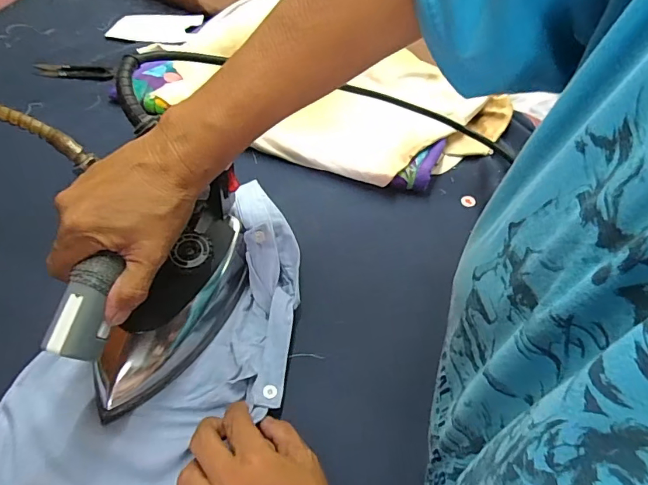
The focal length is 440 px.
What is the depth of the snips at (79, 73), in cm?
57.6
